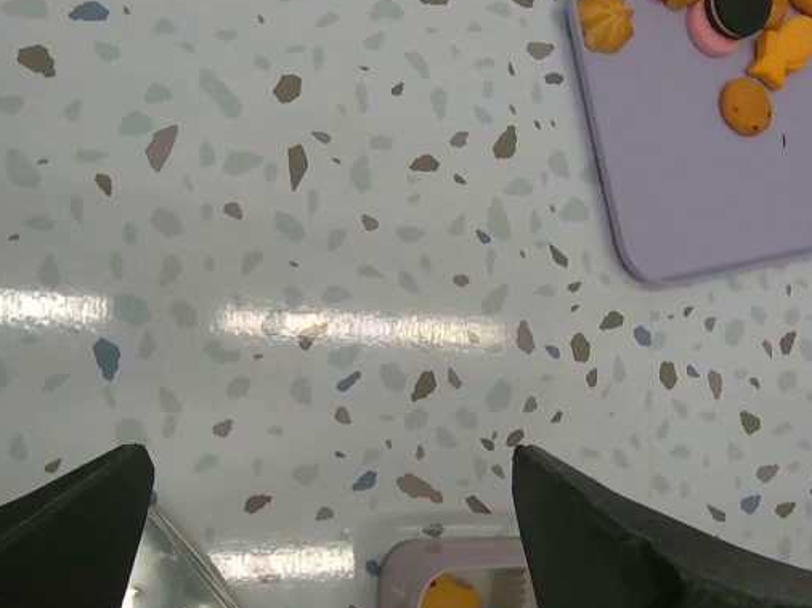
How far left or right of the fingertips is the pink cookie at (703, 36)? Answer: Right by 24.9 centimetres.
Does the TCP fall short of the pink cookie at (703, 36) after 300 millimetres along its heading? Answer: Yes.
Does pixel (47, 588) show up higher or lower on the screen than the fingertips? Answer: Lower.
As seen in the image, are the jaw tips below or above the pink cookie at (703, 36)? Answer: Below.
